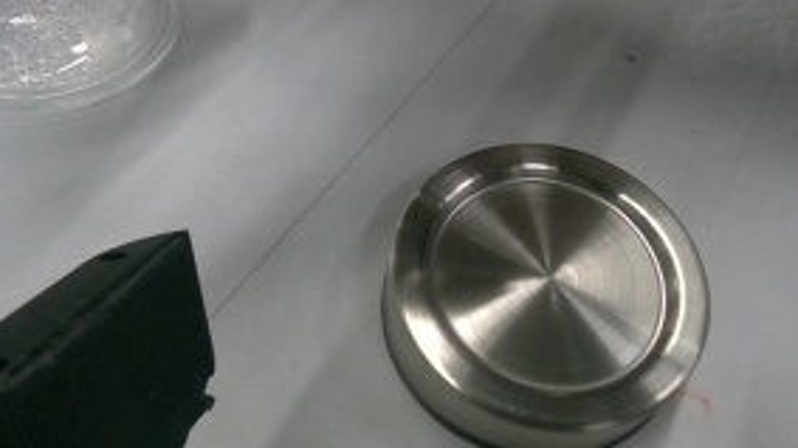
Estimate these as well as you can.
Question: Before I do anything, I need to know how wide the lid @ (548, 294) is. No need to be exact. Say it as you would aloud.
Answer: Three inches

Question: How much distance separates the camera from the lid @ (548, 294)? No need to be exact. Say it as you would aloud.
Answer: Five inches

